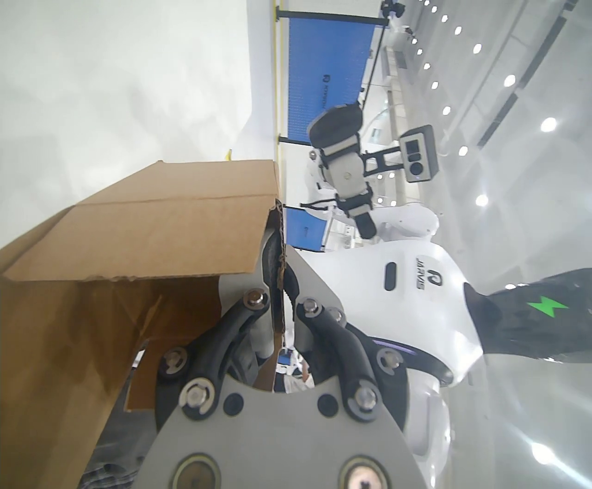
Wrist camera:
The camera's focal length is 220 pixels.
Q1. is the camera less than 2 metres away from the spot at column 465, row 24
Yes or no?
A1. No

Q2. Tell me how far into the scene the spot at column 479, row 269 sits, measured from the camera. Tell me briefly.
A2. Approximately 3.86 metres.

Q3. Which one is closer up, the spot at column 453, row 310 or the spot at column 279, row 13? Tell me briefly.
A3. The spot at column 453, row 310 is in front.

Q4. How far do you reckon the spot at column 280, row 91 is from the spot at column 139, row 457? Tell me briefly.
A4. Just about 3.51 metres.

